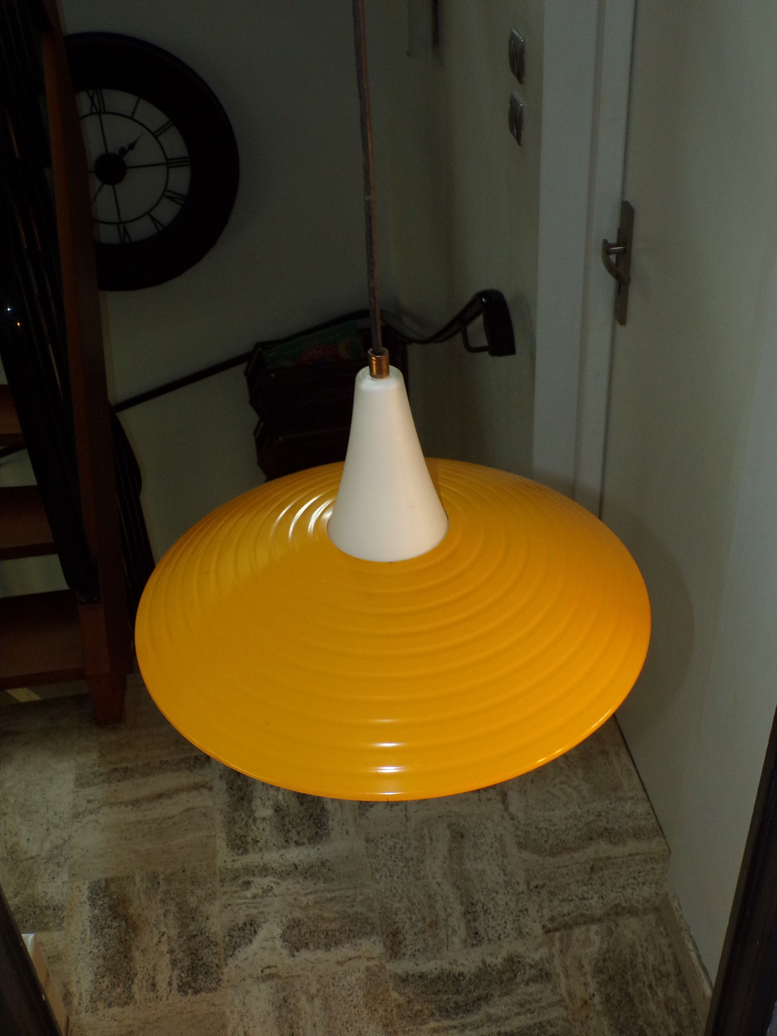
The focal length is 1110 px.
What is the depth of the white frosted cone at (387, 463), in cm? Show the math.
Edge pixels: (397, 368), (360, 559)
Real span ≈ 13.1 cm
Span in pixels = √((397 - 360)² + (559 - 368)²) = 195 px
Distance = focal length × real span / span in pixels = 1110 × 13.1 / 195 = 74.6 cm
